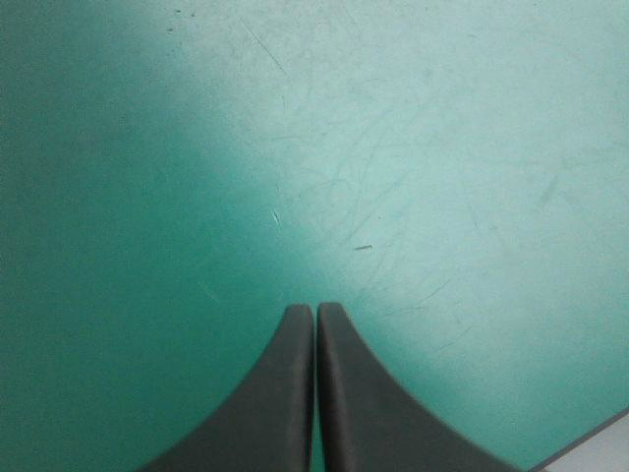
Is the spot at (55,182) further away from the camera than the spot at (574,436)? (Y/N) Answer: Y
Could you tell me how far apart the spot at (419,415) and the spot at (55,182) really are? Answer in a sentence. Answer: The spot at (419,415) and the spot at (55,182) are 11.0 in apart.
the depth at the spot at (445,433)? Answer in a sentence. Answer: The distance between the camera and the spot at (445,433) comes out to 2.6 in.
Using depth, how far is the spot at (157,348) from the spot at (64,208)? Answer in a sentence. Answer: A straight line from the spot at (157,348) to the spot at (64,208) would be 3.9 in long.
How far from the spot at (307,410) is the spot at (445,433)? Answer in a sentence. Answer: A string stretched from the spot at (445,433) to the spot at (307,410) would measure 1.1 in.
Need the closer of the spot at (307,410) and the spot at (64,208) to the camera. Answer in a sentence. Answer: Looking at the spot at (307,410) and the spot at (64,208), the camera sits closer to the spot at (307,410).
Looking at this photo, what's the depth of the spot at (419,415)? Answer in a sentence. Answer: The distance from the camera to the spot at (419,415) is 2.8 in.
